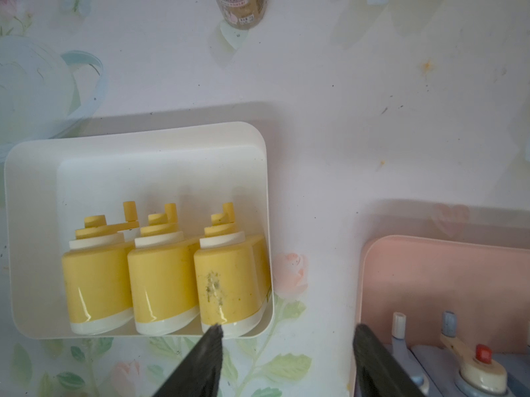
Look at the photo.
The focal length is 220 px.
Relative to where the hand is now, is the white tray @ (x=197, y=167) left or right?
That's left.
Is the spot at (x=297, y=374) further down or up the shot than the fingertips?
The spot at (x=297, y=374) is further down in the shot.
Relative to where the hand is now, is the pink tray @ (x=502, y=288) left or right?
That's right.
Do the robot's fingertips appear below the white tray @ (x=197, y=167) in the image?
Yes.
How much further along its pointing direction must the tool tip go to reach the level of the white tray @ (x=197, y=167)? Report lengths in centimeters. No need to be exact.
The white tray @ (x=197, y=167): 18 centimeters.
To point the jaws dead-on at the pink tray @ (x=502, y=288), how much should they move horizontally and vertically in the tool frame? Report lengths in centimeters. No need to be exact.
The gripper should go 21 centimeters right and 8 centimeters down.
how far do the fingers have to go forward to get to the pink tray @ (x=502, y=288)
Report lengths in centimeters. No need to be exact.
I'd say 10 centimeters.
